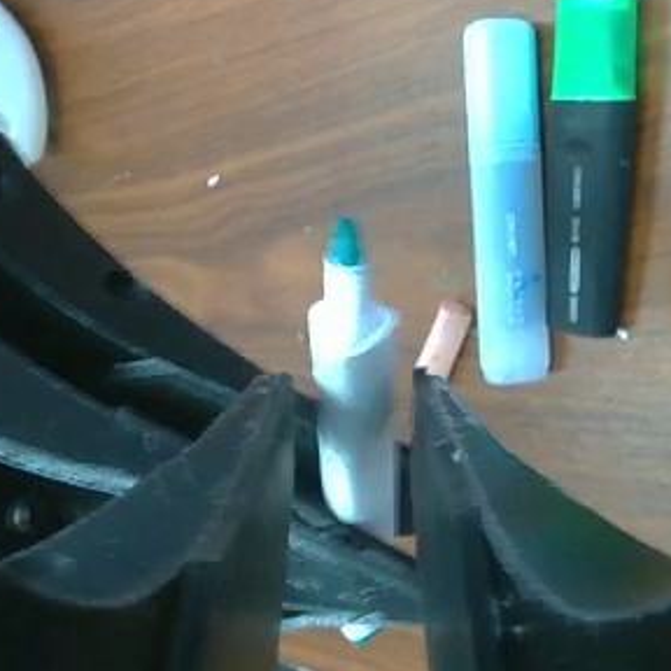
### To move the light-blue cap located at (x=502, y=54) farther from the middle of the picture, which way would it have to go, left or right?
Right

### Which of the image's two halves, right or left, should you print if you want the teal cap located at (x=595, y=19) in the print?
Right

